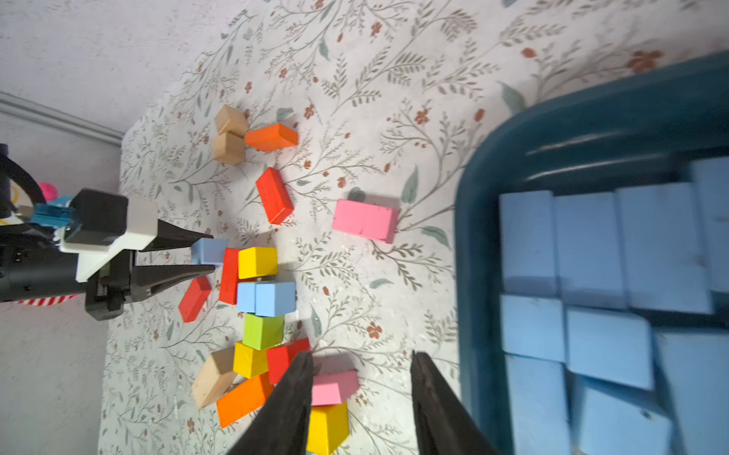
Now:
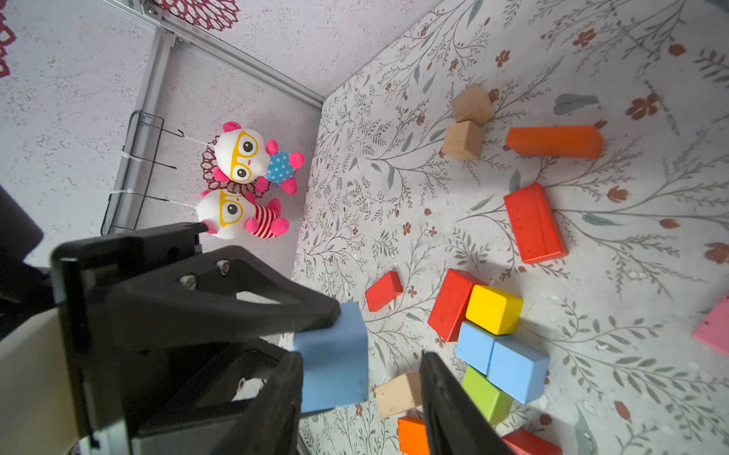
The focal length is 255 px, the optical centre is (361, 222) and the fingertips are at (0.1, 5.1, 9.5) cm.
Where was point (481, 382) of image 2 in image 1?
[252, 319]
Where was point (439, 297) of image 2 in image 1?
[223, 274]
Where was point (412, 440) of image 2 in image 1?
[229, 408]
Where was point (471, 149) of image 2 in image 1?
[234, 154]
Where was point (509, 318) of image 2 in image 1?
[265, 264]
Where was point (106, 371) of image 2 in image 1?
out of view
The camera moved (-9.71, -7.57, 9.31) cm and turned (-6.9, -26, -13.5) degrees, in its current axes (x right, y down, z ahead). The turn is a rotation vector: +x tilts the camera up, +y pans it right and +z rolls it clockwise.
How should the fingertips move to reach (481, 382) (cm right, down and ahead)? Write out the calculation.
Same point in image 1: (252, 319)
Lens distortion: small
With the camera's turn undone = (252, 319) rotated by (6.9, 26, 13.5) degrees = (361, 266)
Shift in x = 361 − 481 = -120 px
Pixels from centre = 361 − 361 = 0 px
Depth = (focal length × move right − pixels from centre × move ahead) / shift = (255 × (-9.71) − 0 × 9.31) / (-120) = (-2476.05 − 0) / (-120) = -2476.05 / (-120) = 20.6 cm
Right of the camera ≈ 9.7 cm
Down from the camera ≈ 12.0 cm
From the fingertips = (right, down, depth) − fingertips = (9.7, 12.0, 20.6) − (0.1, 5.1, 9.5) = (9.6, 6.9, 11.1) cm
Between the fingers? no
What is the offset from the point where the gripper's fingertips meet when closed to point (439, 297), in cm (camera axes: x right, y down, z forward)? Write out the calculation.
Same point in image 1: (223, 274)
Lens distortion: small
With the camera's turn undone = (223, 274) rotated by (6.9, 26, 13.5) degrees = (347, 222)
Shift in x = 347 − 439 = -92 px
Pixels from centre = 347 − 361 = -14 px
Depth = (focal length × move right − pixels from centre × move ahead) / shift = (255 × (-9.71) − (-14) × 9.31) / (-92) = (-2476.05 − (-130.34)) / (-92) = -2345.71 / (-92) = 25.5 cm
Right of the camera ≈ 7.8 cm
Down from the camera ≈ 7.0 cm
From the fingertips = (right, down, depth) − fingertips = (7.8, 7.0, 25.5) − (0.1, 5.1, 9.5) = (7.7, 1.9, 16.0) cm
Between the fingers? no
